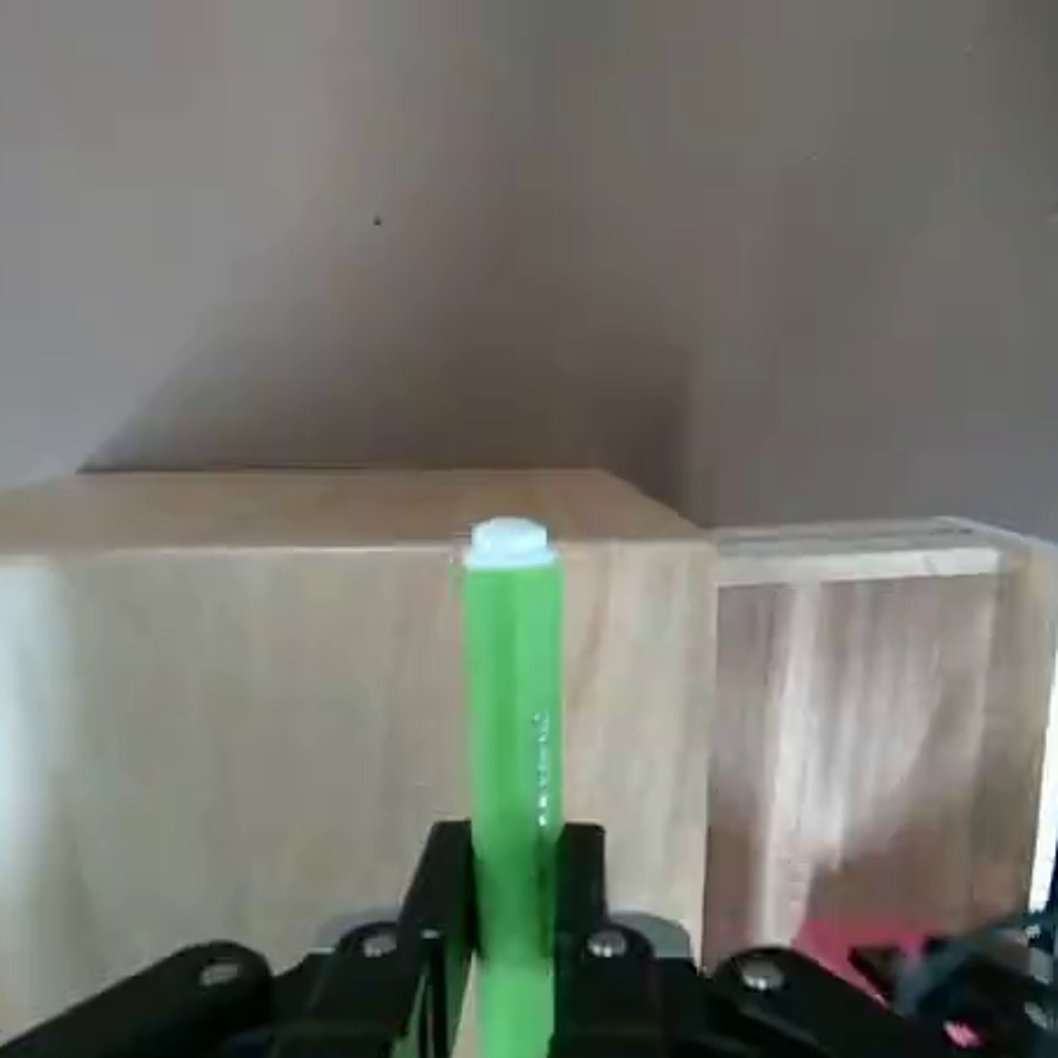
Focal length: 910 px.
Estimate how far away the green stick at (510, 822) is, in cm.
15.3
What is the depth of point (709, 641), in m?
0.261
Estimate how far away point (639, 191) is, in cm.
42.2
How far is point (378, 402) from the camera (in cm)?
42.8
